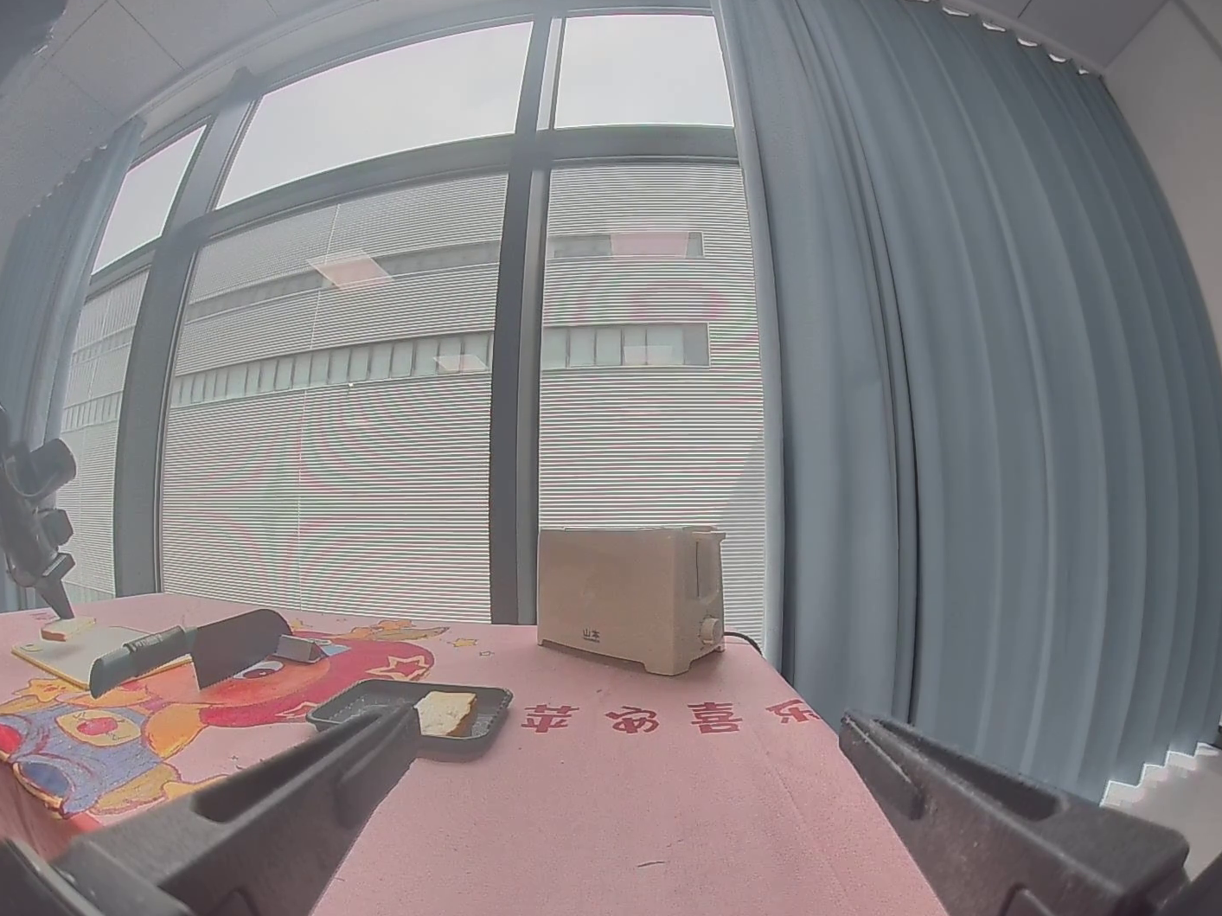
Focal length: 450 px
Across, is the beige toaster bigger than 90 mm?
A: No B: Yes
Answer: B
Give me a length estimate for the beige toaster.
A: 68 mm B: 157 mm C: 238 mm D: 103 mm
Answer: C
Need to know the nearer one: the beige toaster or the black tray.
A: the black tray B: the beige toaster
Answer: A
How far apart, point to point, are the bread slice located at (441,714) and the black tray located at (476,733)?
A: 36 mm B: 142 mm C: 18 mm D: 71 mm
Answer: A
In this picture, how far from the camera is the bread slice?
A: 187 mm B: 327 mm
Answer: B
